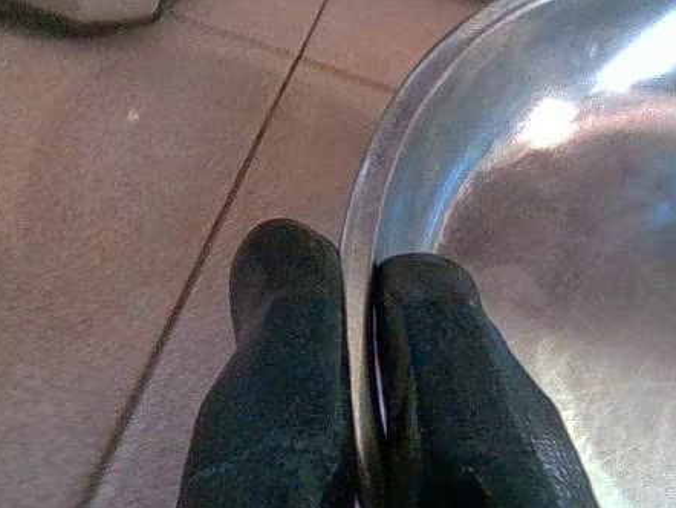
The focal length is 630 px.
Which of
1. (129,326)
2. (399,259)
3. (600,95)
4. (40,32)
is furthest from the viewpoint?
(40,32)

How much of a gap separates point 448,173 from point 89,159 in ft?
0.309

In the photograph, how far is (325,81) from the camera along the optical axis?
21.8cm

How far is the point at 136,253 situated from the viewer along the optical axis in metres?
0.146

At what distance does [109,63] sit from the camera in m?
0.189

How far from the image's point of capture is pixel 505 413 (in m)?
0.062

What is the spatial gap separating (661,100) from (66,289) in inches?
5.94

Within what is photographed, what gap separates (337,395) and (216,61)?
16.9 centimetres

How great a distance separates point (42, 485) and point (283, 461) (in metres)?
0.072

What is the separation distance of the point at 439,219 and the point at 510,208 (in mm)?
19

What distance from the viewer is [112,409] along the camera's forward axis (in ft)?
0.392

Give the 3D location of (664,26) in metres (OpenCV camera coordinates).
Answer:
(0.077, -0.053, 0.145)

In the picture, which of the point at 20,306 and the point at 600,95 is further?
the point at 600,95

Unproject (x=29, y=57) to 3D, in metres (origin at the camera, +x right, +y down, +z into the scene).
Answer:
(-0.094, -0.060, 0.181)

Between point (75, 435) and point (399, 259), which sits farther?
point (75, 435)

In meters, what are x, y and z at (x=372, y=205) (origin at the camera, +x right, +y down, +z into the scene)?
(0.005, -0.008, 0.099)

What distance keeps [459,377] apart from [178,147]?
130 mm

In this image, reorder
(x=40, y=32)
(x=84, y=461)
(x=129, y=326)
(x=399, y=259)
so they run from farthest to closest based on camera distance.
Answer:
(x=40, y=32), (x=129, y=326), (x=84, y=461), (x=399, y=259)

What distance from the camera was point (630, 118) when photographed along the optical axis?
0.512ft

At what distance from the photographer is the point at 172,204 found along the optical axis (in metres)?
0.159

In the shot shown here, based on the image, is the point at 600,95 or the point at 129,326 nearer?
the point at 129,326

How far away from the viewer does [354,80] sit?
22.4 centimetres

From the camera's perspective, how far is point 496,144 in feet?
0.478
